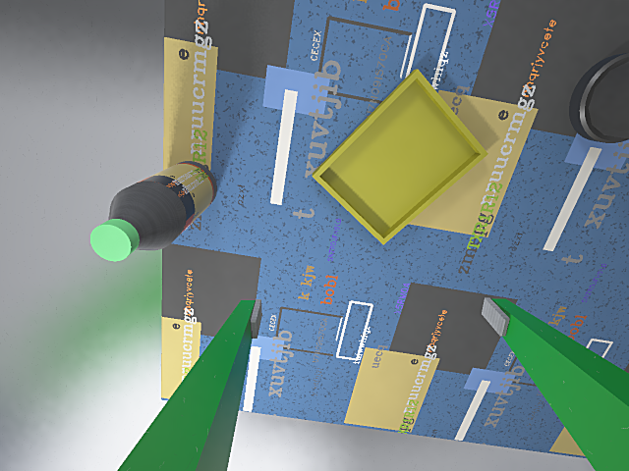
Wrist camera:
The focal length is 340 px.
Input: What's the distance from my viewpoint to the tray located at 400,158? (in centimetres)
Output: 40.3 centimetres
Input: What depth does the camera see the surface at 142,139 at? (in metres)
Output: 1.162 metres
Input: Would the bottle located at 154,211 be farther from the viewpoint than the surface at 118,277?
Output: no
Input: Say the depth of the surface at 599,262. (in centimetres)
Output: 45.3 centimetres
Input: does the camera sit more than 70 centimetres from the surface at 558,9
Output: no
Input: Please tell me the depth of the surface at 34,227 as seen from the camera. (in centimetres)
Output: 128.6 centimetres
